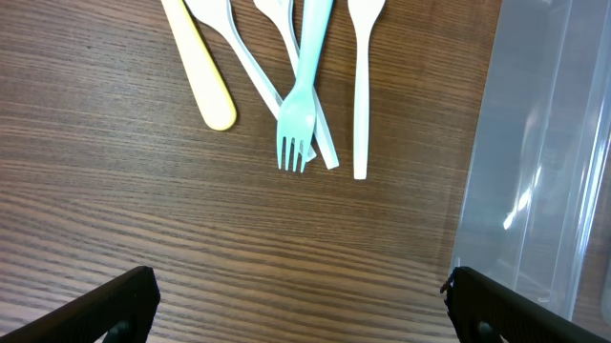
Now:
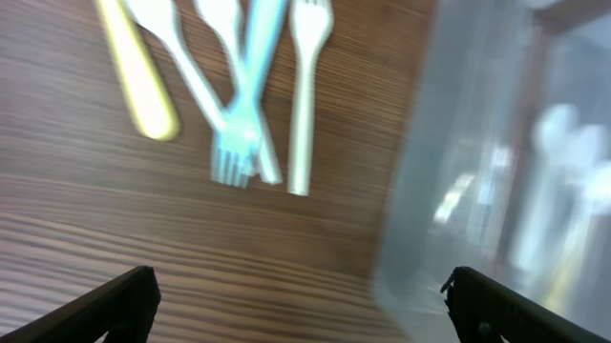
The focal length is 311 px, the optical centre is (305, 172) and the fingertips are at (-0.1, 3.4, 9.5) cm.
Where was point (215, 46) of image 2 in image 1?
[269, 33]
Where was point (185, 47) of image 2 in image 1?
[238, 36]
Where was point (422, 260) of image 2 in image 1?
[503, 247]
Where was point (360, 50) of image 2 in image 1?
[419, 22]
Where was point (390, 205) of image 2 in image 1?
[463, 188]
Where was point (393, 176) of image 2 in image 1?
[463, 156]
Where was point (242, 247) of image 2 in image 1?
[306, 233]
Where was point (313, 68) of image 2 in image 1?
[369, 46]
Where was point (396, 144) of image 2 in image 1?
[464, 121]
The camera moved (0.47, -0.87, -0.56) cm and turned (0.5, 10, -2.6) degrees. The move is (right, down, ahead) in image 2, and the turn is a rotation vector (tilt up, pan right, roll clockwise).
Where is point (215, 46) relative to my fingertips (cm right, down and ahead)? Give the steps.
Match in image 1: (269, 33)
Lens distortion: small
With the camera's turn undone = (269, 33) rotated by (-0.5, -10, 2.6) degrees = (219, 29)
Shift in y = 29 - 46 = -17 px
Pixels from centre = 29 - 172 = -143 px
Depth = (focal length * move down - pixels from centre * move ahead) / shift = (311 * (-0.87) - (-143) * (-0.56)) / (-17) = (-270.57 - 80.08) / (-17) = -350.65 / (-17) = 20.6 cm
Right of the camera = (x - centre x) * depth / focal length = (215 - 305) * 20.6 / 311 = -6.0 cm
Down from the camera = (y - centre y) * depth / focal length = (46 - 172) * 20.6 / 311 = -8.3 cm
From the fingertips = (right, down, depth) - fingertips = (-6.0, -8.3, 20.6) - (-0.1, 3.4, 9.5) = (-5.9, -11.7, 11.1) cm
Between the fingers? no
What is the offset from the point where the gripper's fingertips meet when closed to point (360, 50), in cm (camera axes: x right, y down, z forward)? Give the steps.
Match in image 1: (419, 22)
Lens distortion: small
With the camera's turn undone = (419, 22) rotated by (-0.5, -10, 2.6) degrees = (366, 36)
Shift in y = 36 - 50 = -14 px
Pixels from centre = 36 - 172 = -136 px
Depth = (focal length * move down - pixels from centre * move ahead) / shift = (311 * (-0.87) - (-136) * (-0.56)) / (-14) = (-270.57 - 76.16) / (-14) = -346.73 / (-14) = 24.8 cm
Right of the camera = (x - centre x) * depth / focal length = (360 - 305) * 24.8 / 311 = 4.4 cm
Down from the camera = (y - centre y) * depth / focal length = (50 - 172) * 24.8 / 311 = -9.7 cm
From the fingertips = (right, down, depth) - fingertips = (4.4, -9.7, 24.8) - (-0.1, 3.4, 9.5) = (4.5, -13.1, 15.3) cm
Between the fingers? no
